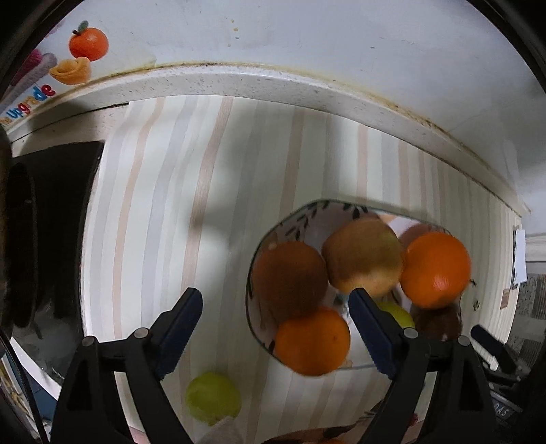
**Question:** What distance is there between the red-yellow apple near column 363, row 256 and the bowl near column 300, row 219? A rough figure will do. Say it as you would aloud.
**Answer:** Sixty-three millimetres.

**Question:** What distance is there between the tablecloth near column 170, row 205 and the dark reddish fruit near column 288, row 280? A rough figure will do. Say it as you would aloud.
**Answer:** One hundred thirty-seven millimetres.

**Question:** How far into the scene is the dark reddish fruit near column 288, row 280, counting from the camera? A rough figure will do. Say it as you would aloud.
**Answer:** One hundred thirty-three millimetres.

**Question:** How wide does the hand have to open to take the dark reddish fruit near column 288, row 280? A rough figure will do. Say it as you would aloud.
**Answer:** Fifty-five millimetres.

**Question:** I'd like to know which is nearer the camera: the red-yellow apple near column 363, row 256 or the bowl near column 300, row 219.
**Answer:** The red-yellow apple.

**Question:** closer one? the large orange near column 435, row 270 / the tablecloth near column 170, row 205
**Answer:** The large orange.

